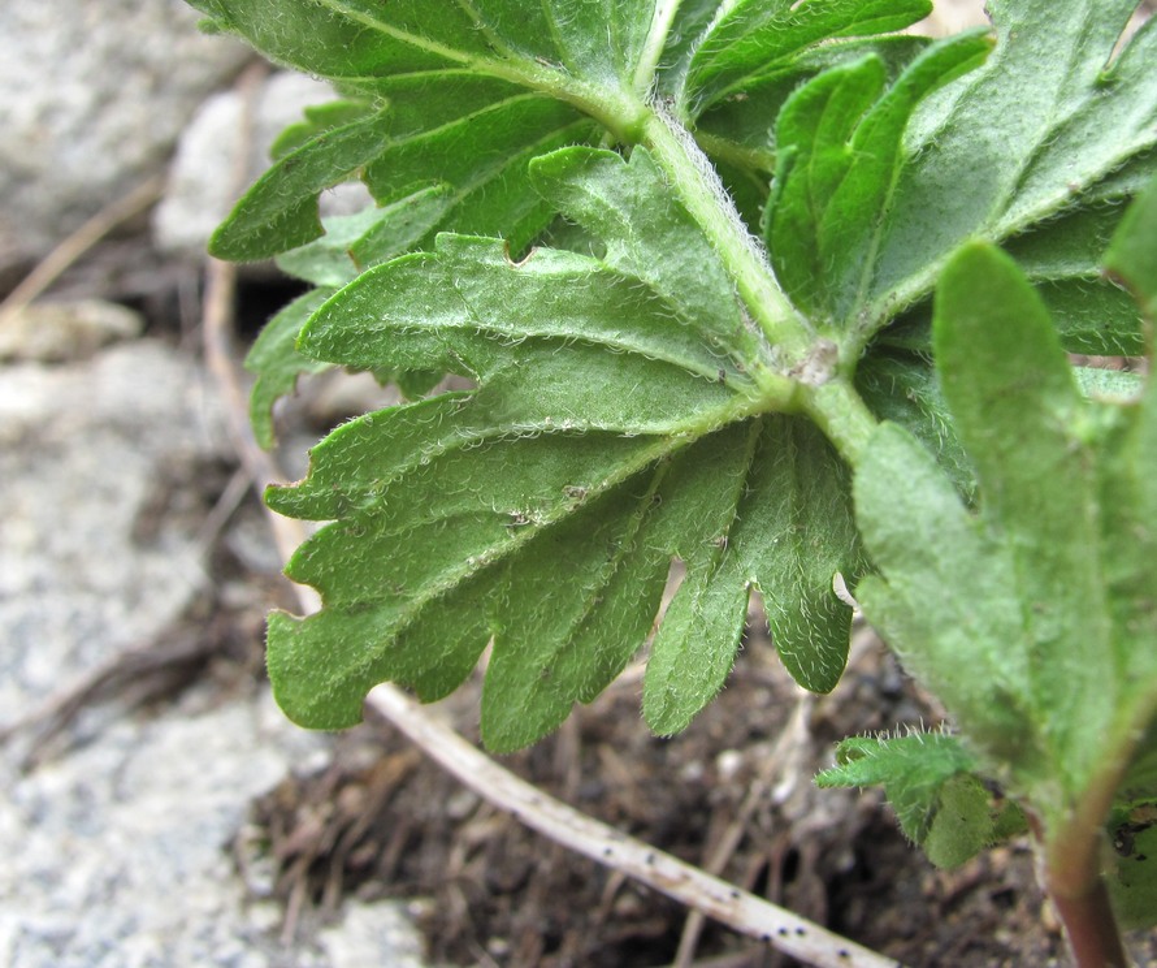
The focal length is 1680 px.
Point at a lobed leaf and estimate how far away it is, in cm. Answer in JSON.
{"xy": [559, 476], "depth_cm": 8.2}
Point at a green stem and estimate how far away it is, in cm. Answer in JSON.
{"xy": [765, 297], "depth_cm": 7.8}
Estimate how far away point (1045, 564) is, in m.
0.067
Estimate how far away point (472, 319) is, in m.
0.080
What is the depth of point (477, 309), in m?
0.080
